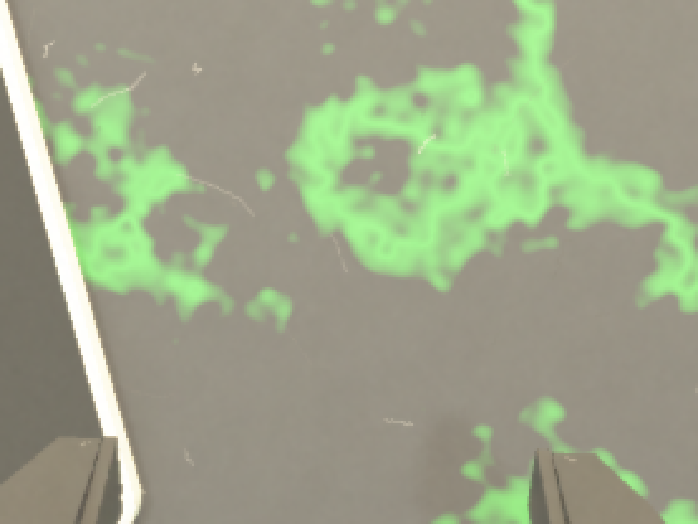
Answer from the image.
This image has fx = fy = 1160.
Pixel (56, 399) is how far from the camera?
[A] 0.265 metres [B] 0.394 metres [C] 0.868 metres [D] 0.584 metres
A
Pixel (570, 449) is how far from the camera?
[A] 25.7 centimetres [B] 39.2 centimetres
A
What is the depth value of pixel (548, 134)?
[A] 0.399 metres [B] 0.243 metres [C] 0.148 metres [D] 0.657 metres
B
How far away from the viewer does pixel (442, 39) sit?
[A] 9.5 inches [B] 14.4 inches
A
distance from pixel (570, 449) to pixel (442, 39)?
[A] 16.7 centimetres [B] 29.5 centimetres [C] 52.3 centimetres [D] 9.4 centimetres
D
